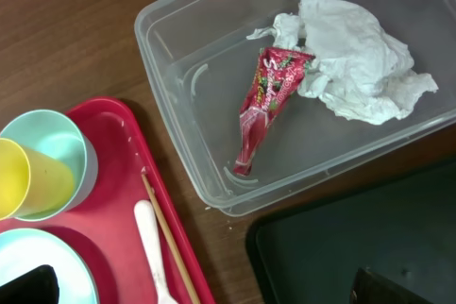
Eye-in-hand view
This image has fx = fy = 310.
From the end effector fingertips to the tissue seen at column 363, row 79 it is 23.8 centimetres.
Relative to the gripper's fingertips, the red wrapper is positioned 7.9 centimetres to the right, 3.9 centimetres up and 25.3 centimetres forward.
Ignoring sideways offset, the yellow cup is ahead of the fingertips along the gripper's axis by 21.5 centimetres.
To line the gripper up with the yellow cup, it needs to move 20.1 centimetres to the left.
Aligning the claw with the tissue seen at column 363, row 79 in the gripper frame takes 13.3 centimetres to the right and 3.3 centimetres up.
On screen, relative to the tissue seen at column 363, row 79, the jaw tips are lower.
